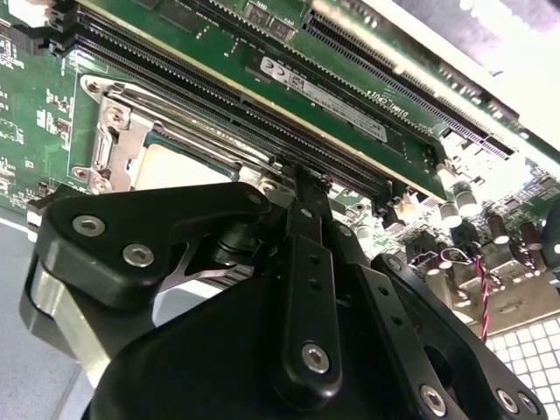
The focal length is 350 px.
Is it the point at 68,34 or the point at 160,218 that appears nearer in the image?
the point at 160,218

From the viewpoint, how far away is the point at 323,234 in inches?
4.82

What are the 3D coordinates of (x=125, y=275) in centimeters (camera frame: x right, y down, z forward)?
(-2.9, 1.3, 6.5)

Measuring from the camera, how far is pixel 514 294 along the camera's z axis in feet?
0.55

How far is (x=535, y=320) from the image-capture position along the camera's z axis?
154 mm

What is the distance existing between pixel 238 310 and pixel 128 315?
2.2 centimetres

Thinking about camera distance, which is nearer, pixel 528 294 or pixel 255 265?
pixel 255 265

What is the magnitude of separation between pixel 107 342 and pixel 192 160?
0.10 m

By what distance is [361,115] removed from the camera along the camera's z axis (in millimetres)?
116

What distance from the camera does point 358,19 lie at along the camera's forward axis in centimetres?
4.3

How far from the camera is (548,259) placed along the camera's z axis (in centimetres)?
15.8

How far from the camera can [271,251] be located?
0.11m

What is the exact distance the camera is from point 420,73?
46 mm

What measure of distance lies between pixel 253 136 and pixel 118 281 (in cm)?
8.9

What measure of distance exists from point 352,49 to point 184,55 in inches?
1.97

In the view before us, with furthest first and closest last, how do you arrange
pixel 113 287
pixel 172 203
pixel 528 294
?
pixel 528 294
pixel 172 203
pixel 113 287

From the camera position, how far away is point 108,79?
0.13 metres

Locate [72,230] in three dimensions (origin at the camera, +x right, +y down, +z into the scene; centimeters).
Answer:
(-4.1, 0.4, 6.8)

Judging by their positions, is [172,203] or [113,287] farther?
[172,203]

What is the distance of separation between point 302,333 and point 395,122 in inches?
3.57

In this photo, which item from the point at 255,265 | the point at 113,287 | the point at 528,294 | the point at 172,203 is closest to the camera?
the point at 113,287

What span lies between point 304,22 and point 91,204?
76mm

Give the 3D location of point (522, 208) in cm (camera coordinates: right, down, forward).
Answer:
(11.0, 0.0, 15.4)
